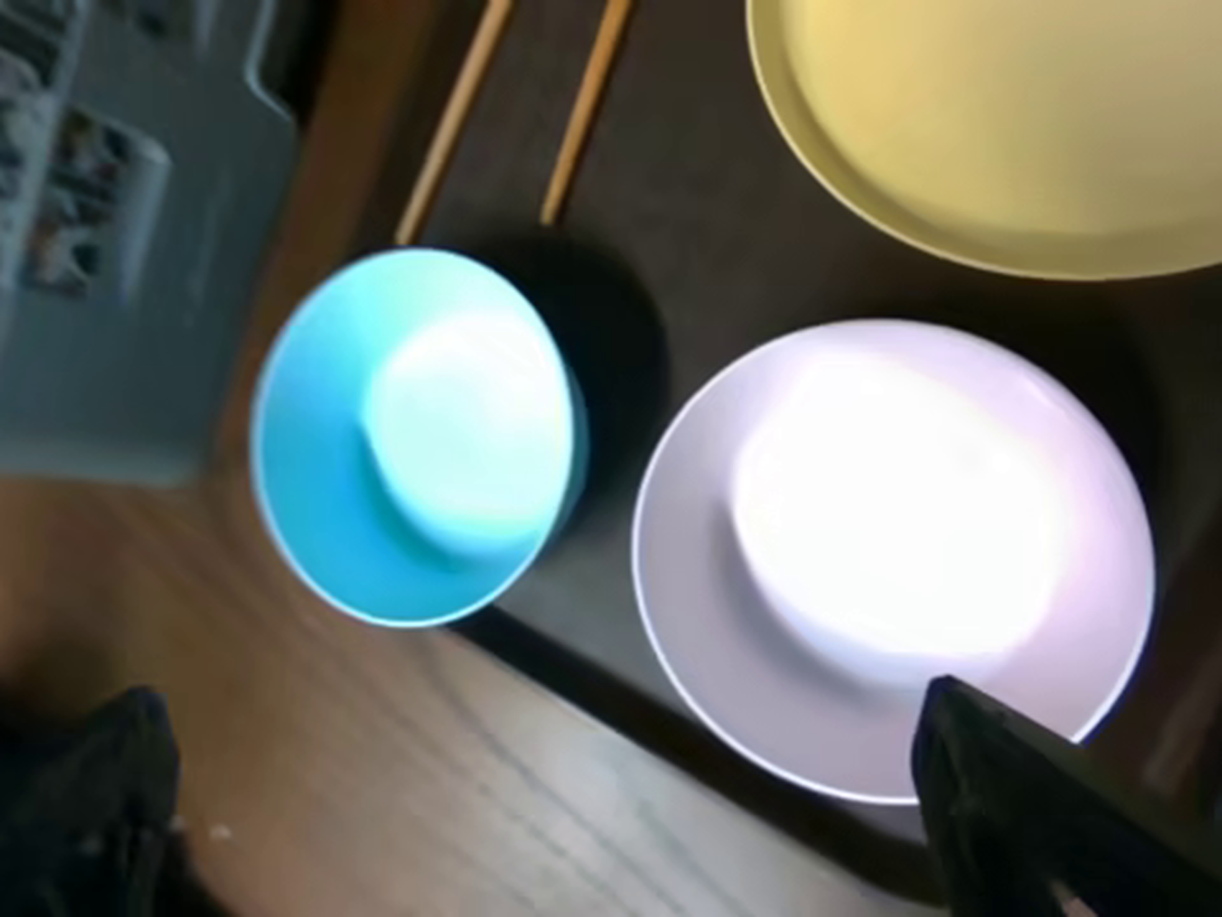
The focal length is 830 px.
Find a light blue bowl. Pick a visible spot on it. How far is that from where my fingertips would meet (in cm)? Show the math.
Where the fingertips would meet: at (525, 758), depth ≈ 9.5 cm
Light blue bowl: at (418, 429), depth ≈ 30.8 cm
Ahead = object depth - fingertip depth = 30.8 - 9.5 = 21.3 cm
Right of the fingertips ≈ -4.0 cm
Down from the fingertips ≈ -4.4 cm
Total distance = √(ahead² + right² + down²) = √(21.3² + (-4.0)² + (-4.4)²) = 22.1 cm
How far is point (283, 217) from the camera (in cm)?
34.8
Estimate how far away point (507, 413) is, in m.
0.293
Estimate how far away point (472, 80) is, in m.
0.307
